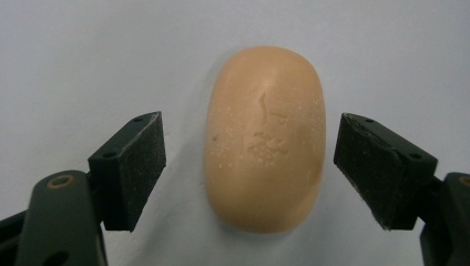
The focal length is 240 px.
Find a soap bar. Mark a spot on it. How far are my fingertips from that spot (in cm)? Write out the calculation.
Where the fingertips would meet: pixel (245, 122), depth ≈ 10.8 cm
Soap bar: pixel (264, 137), depth ≈ 10.5 cm
Forward = object depth - fingertip depth = 10.5 - 10.8 = -0.3 cm
Right of the fingertips ≈ 0.8 cm
Down from the fingertips ≈ 0.7 cm
Straight-line distance = sqrt(forward^2 + right^2 + down^2) = sqrt((-0.3)^2 + 0.8^2 + 0.7^2) = 1.1 cm
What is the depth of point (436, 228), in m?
0.065
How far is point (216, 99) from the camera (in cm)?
11.7
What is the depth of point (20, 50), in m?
0.137
